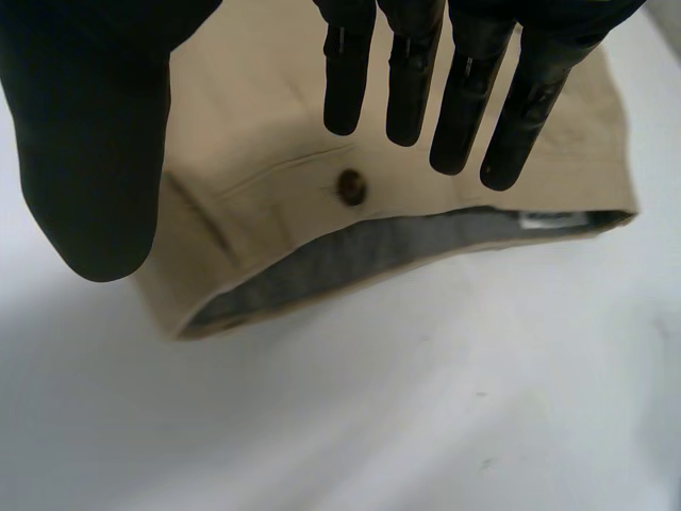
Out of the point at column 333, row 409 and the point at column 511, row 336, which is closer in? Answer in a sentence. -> The point at column 333, row 409 sits closer.
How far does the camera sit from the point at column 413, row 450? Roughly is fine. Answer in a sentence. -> It's about 200 millimetres away.
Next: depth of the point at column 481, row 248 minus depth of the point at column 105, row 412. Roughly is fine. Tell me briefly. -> Around 110 millimetres, I think.
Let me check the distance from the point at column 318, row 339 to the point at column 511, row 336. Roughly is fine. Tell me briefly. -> About 125 millimetres, straight-line.
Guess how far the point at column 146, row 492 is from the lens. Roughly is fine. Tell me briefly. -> 151 millimetres.
